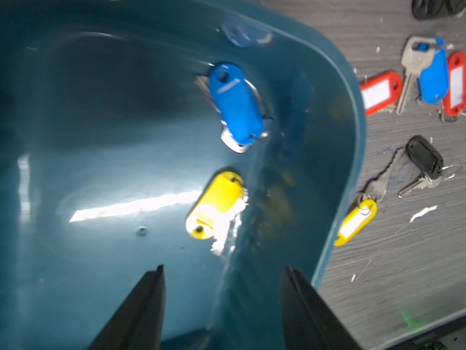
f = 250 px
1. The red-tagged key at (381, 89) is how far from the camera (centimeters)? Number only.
18.2
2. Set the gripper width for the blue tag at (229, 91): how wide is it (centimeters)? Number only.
2.1
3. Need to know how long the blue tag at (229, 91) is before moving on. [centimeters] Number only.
4.7
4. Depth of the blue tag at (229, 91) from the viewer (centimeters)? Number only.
14.0
